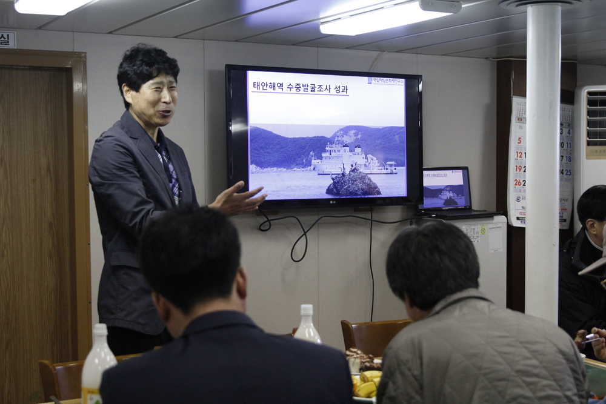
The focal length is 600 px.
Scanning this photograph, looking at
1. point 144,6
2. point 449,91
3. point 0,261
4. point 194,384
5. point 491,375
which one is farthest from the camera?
point 449,91

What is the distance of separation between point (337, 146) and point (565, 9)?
5.37 ft

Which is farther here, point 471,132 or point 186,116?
point 471,132

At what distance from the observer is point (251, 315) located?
417 centimetres

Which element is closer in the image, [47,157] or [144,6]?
[144,6]

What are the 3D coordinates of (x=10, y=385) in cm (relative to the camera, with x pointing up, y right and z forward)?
(-114, -181, 373)

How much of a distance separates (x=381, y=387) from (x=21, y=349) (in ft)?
10.4

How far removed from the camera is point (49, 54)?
357 centimetres

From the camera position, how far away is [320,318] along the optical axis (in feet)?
14.2

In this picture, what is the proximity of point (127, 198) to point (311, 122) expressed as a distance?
2.28 meters

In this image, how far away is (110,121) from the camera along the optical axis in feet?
12.2

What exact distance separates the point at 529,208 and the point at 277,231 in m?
1.75

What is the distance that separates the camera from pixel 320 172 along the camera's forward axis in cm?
414

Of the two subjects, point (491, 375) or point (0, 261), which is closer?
point (491, 375)

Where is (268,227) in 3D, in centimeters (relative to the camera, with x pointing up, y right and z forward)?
(-18, -24, 416)

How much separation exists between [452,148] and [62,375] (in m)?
3.52

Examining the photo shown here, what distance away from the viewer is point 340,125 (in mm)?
4188

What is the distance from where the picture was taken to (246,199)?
2.09 m

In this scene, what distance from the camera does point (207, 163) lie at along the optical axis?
4.00 metres

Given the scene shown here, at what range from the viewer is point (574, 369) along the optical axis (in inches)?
51.6

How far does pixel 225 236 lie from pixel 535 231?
95.6 inches

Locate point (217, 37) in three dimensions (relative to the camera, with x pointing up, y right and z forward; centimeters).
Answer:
(106, -55, 389)

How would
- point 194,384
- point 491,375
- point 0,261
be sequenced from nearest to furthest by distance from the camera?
point 194,384 → point 491,375 → point 0,261
